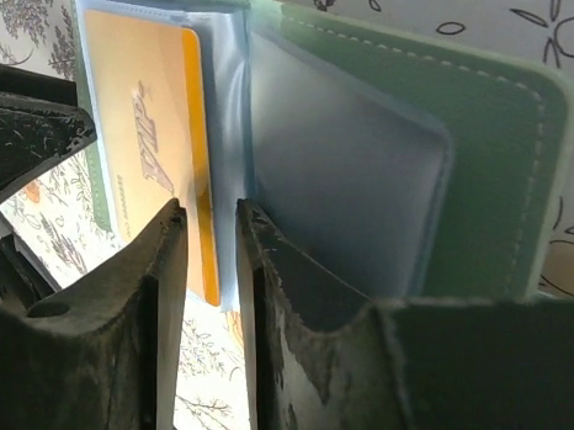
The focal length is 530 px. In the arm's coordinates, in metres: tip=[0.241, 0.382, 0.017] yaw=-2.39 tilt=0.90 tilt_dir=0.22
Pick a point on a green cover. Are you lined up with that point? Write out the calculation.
Green cover: pixel (504, 105)
Where the gripper would land if lowered vertically: (211, 208)
Gap right in the picture: about 0.065 m
Gap up in the picture: about 0.049 m
Picture right, in the arm's axes = (cos(yaw), sin(yaw)) = (cos(-2.39), sin(-2.39)) = (-0.731, -0.683)
Picture up, in the arm's axes = (-sin(yaw), cos(yaw)) = (0.683, -0.731)
Move = gap right * picture right + gap up * picture up = 0.065 * (-0.731, -0.683) + 0.049 * (0.683, -0.731) = (-0.014, -0.080) m
Goal = tip + move = (0.241, 0.382) + (-0.014, -0.080) = (0.227, 0.302) m
Length of the move = sqrt((-0.014)^2 + (-0.080)^2) = 0.081 m
Lined up (within 0.02 m)? 0.081 >= 0.02, so no
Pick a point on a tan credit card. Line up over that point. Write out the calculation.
Tan credit card: pixel (145, 68)
Where the gripper would land if lowered vertically: (211, 208)
Gap right in the picture: about -0.025 m
Gap up in the picture: about 0.035 m
Picture right, in the arm's axes = (cos(yaw), sin(yaw)) = (cos(-2.39), sin(-2.39)) = (-0.731, -0.683)
Picture up, in the arm's axes = (-sin(yaw), cos(yaw)) = (0.683, -0.731)
Move = gap right * picture right + gap up * picture up = -0.025 * (-0.731, -0.683) + 0.035 * (0.683, -0.731) = (0.042, -0.009) m
Goal = tip + move = (0.241, 0.382) + (0.042, -0.009) = (0.283, 0.373) m
Length of the move = sqrt(0.042^2 + (-0.009)^2) = 0.043 m
Lined up before the move (within 0.02 m)? 0.043 >= 0.02, so no
